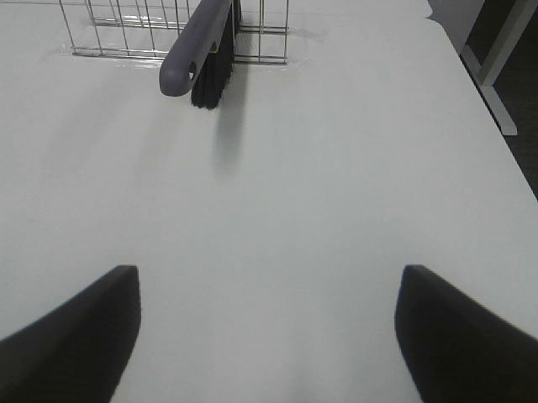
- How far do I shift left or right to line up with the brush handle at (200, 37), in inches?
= left 2.3
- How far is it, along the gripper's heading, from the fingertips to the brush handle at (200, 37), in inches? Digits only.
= 12.5
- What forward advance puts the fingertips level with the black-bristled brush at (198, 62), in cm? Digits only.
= 29.5
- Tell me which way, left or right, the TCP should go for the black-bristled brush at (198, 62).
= left
